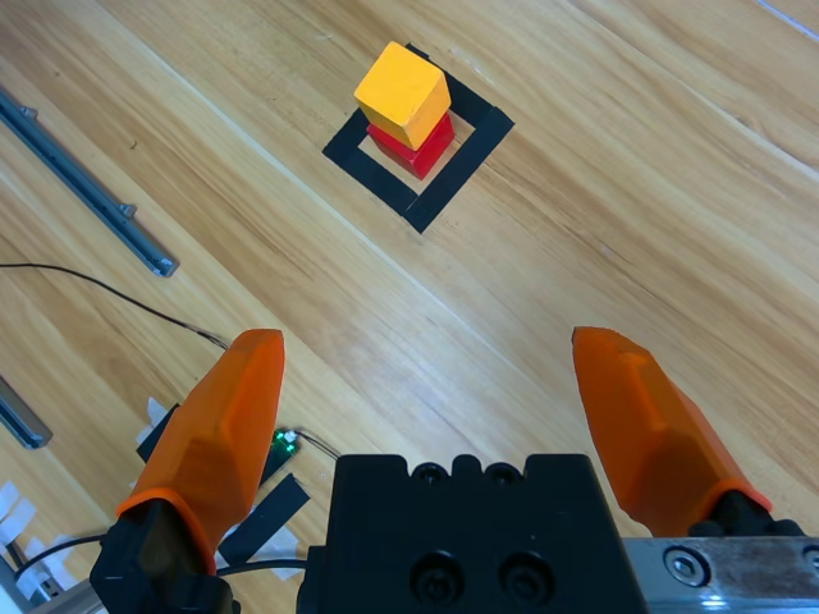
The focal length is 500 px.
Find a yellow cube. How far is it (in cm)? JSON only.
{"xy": [402, 95], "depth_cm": 28.9}
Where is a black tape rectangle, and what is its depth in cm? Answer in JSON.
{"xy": [286, 499], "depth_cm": 38.0}
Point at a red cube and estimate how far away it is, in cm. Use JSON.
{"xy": [419, 163], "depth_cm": 34.0}
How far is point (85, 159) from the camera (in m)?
0.425
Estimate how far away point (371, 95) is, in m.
0.294
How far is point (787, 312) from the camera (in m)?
0.317
